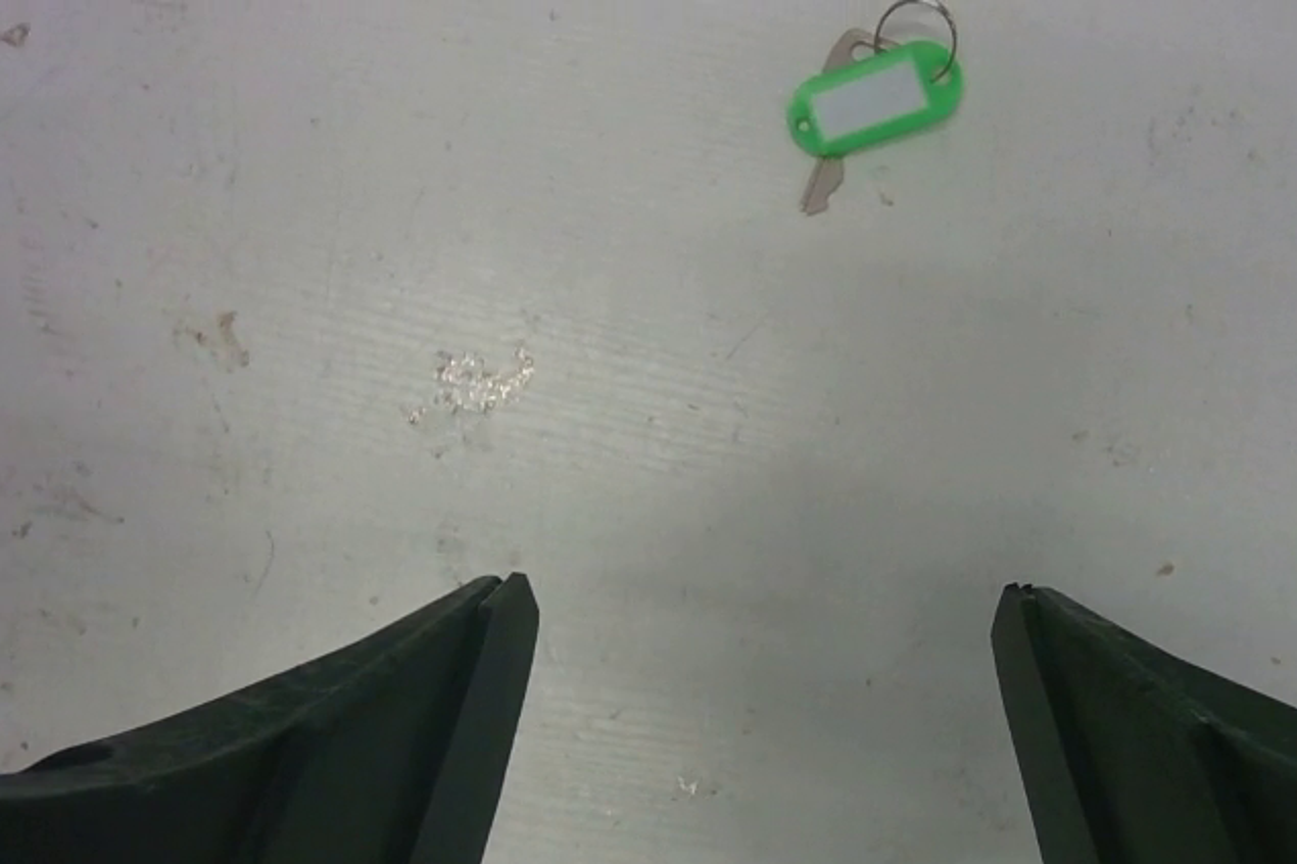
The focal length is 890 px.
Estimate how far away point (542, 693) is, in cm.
24.5
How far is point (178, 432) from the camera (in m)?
0.238
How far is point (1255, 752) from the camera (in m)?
0.074
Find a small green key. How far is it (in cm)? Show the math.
Location: (865, 103)
Edges: (791, 132), (958, 67)
Apparent size = sqrt((958 - 791)^2 + (132 - 67)^2) = 179 px
Physical size ≈ 4.9 cm
Distance from the camera = focal length * physical size / apparent size = 890 * 4.9 / 179 = 24.4 cm
